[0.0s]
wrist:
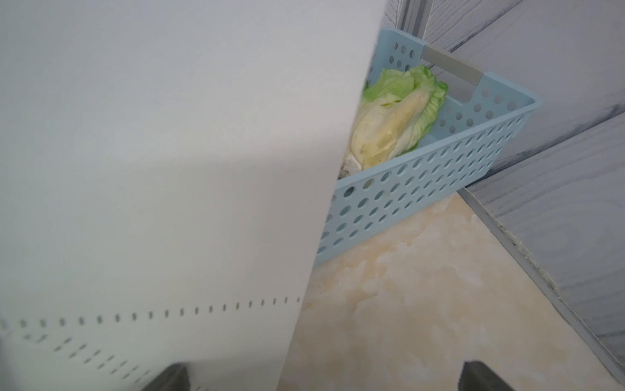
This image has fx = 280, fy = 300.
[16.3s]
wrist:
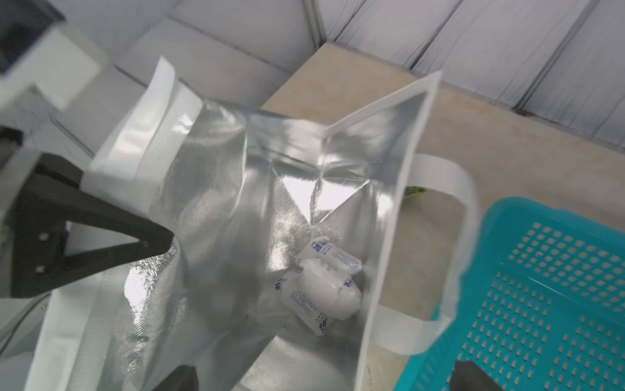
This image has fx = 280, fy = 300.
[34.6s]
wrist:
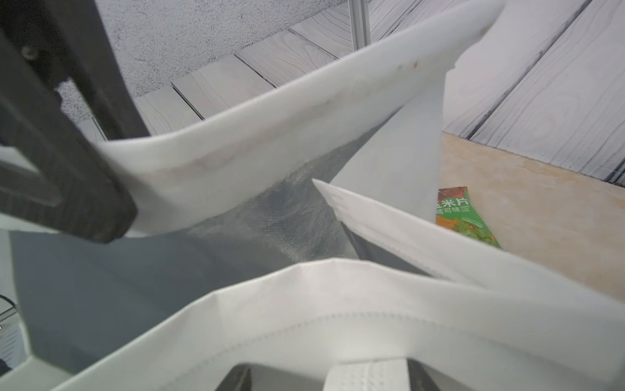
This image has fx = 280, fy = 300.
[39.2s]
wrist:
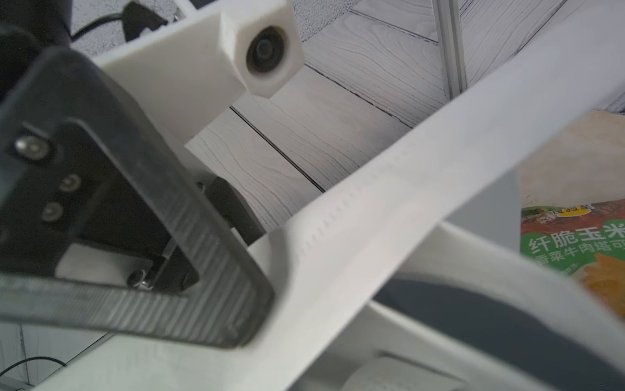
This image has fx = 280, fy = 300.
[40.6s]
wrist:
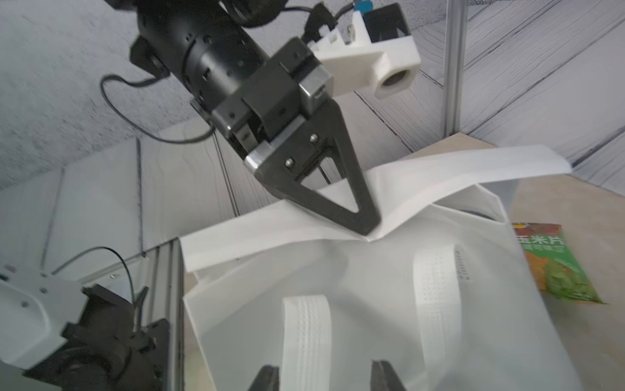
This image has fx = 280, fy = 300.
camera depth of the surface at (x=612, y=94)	42.5 cm.
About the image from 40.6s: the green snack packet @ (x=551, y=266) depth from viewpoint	30.8 cm.
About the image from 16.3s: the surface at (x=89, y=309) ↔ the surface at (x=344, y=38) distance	72.0 cm.
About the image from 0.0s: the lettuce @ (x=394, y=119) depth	22.2 cm.
